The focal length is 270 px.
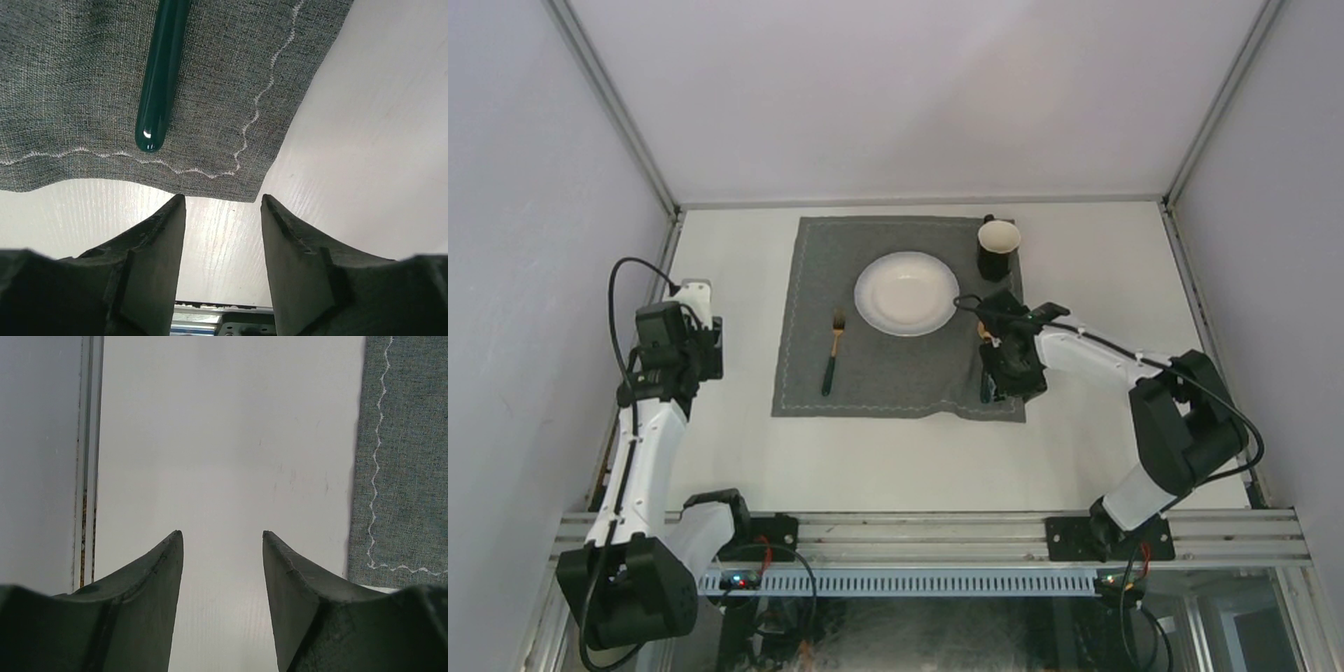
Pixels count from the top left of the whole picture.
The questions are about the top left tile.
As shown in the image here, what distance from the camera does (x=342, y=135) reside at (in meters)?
0.162

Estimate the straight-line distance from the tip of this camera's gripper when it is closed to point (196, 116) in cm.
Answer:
4.8

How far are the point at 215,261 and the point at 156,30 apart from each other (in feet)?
0.614

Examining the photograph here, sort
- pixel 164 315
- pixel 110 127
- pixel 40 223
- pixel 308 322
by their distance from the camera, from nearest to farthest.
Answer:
pixel 308 322 → pixel 164 315 → pixel 110 127 → pixel 40 223

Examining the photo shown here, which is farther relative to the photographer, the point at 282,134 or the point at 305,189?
the point at 305,189

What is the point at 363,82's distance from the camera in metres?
0.142

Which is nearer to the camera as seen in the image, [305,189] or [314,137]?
[314,137]

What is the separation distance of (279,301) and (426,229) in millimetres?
190

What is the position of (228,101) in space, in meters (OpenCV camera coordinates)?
(0.001, -0.036, 0.146)

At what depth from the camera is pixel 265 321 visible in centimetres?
31.4

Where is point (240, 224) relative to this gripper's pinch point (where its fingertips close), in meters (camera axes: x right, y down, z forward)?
(0.013, 0.026, 0.059)

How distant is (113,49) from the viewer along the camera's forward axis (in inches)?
5.02

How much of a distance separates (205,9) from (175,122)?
2.29 inches

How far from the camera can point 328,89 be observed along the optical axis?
0.473 ft

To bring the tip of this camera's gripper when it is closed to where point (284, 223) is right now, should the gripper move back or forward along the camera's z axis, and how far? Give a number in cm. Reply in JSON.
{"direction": "back", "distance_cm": 5.0}

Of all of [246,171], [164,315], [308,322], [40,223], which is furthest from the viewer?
[40,223]

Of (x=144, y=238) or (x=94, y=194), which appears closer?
(x=144, y=238)

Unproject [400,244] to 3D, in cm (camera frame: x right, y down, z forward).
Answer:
(15.0, 6.6, 23.3)

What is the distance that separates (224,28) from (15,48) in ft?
0.297

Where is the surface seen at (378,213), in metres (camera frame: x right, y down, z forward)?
(0.116, 0.035, 0.207)

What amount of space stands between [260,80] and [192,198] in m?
0.092

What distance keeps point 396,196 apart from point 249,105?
13.2cm

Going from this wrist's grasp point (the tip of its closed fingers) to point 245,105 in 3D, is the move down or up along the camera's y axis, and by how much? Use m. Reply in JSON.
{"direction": "up", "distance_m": 0.051}

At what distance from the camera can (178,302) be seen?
282mm

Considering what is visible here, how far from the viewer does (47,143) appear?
0.145 meters

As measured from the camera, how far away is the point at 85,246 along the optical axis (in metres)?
0.218

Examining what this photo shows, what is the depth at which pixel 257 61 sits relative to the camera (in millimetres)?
133
